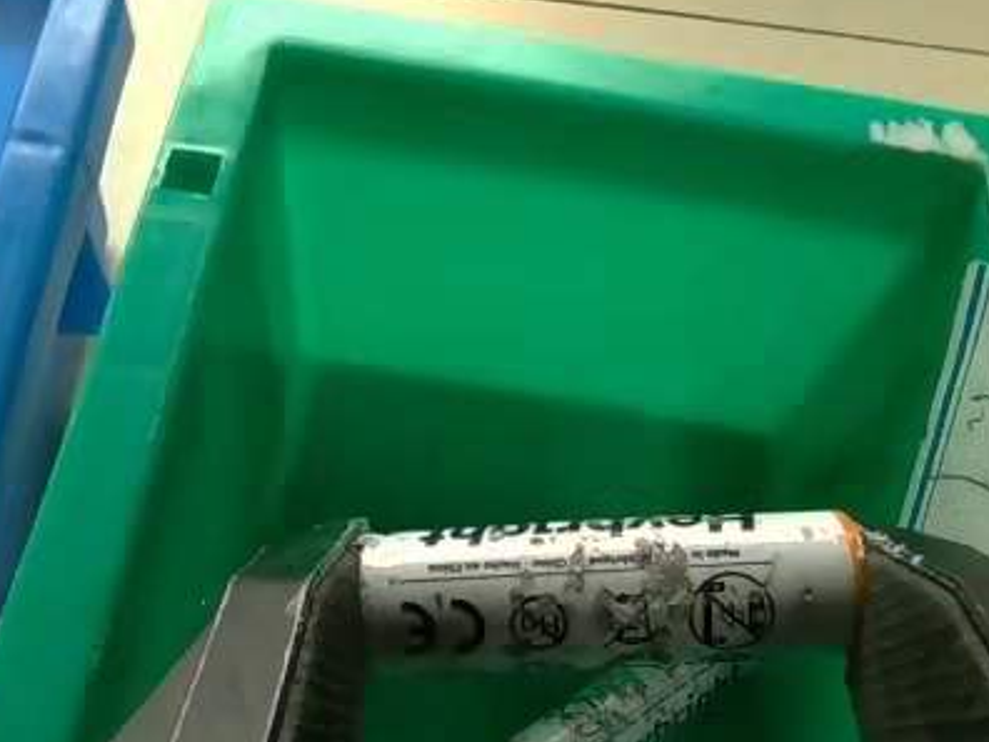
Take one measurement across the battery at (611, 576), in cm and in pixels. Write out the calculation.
True size ≈ 1.3 cm
Edge pixels: (609, 521), (616, 659)
Size in the image = √((616 − 609)² + (659 − 521)²) = 138 px
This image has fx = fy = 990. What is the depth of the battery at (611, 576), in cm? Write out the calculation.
Depth = focal length × true size ÷ size in the image = 990 × 1.3 ÷ 138 = 9.3 cm
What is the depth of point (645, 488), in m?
0.200
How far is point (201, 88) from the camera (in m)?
0.135
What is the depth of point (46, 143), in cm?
14.3
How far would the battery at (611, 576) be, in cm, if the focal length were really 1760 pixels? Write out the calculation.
Depth = focal length × true size ÷ size in the image = 1760 × 1.3 ÷ 138 = 16.6 cm
